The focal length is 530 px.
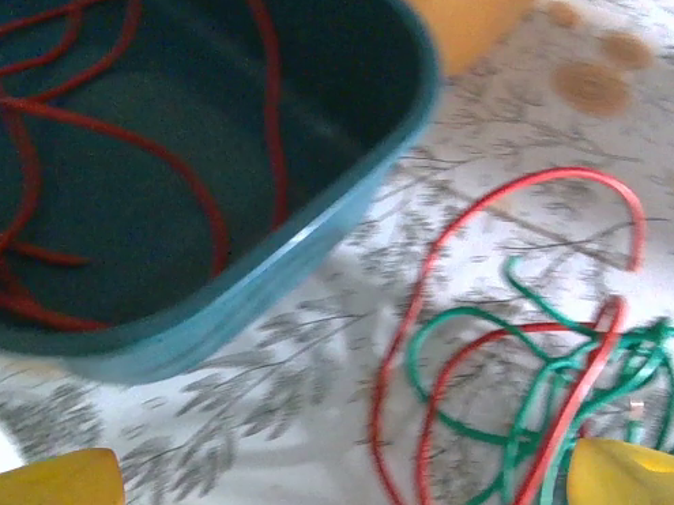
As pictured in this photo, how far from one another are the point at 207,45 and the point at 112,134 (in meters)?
0.064

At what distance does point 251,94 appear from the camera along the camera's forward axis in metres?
0.233

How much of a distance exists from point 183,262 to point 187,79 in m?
0.091

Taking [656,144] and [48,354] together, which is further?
[656,144]

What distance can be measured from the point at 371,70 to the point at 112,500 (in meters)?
0.159

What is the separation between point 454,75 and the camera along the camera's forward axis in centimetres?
26.0

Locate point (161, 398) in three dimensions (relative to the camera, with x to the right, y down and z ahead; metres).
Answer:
(-0.057, 0.047, 0.168)

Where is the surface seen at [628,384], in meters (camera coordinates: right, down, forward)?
(0.100, 0.046, 0.180)

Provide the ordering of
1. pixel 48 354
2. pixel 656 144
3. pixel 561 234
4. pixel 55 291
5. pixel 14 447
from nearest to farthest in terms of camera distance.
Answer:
1. pixel 48 354
2. pixel 14 447
3. pixel 55 291
4. pixel 561 234
5. pixel 656 144

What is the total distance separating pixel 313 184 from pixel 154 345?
0.374 ft

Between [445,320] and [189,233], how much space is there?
0.326ft

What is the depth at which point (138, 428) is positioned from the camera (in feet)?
0.535

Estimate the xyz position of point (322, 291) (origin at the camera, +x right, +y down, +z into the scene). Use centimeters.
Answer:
(-0.5, 1.5, 19.4)

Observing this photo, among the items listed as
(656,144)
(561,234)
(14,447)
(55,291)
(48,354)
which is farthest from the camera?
(656,144)

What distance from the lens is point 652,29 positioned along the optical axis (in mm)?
297

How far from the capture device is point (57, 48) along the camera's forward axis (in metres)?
0.231

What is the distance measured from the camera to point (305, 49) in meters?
0.214

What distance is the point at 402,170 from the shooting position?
0.227m

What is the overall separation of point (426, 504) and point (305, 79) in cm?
16.7

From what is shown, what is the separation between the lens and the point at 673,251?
0.222m

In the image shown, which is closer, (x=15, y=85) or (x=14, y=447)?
(x=14, y=447)

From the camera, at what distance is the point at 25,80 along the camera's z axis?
22.3cm

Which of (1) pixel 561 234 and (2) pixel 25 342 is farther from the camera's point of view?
(1) pixel 561 234
